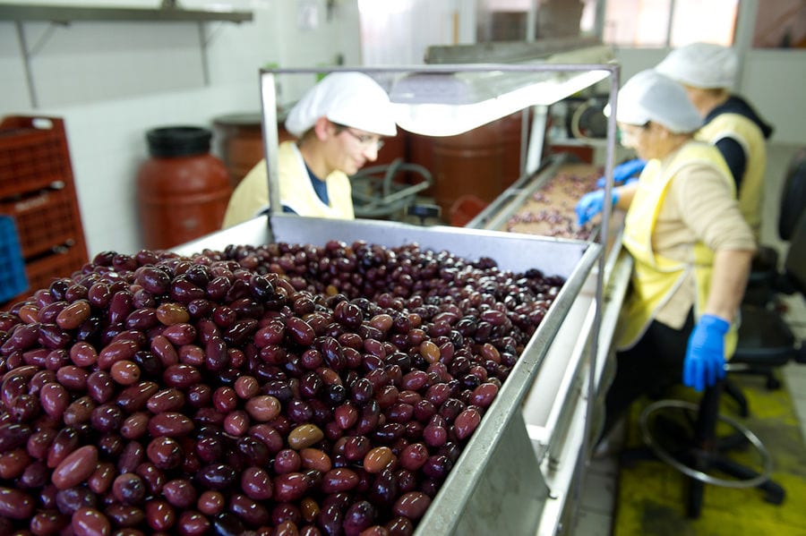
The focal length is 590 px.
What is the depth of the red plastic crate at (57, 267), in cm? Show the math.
Edge pixels: (28, 279), (87, 252)
Physical span ≈ 32.2 cm
Span in the image = √((87 - 28)² + (279 - 252)²) = 65 px
Depth = focal length · physical span / span in the image = 590 · 32.2 / 65 = 292.3 cm
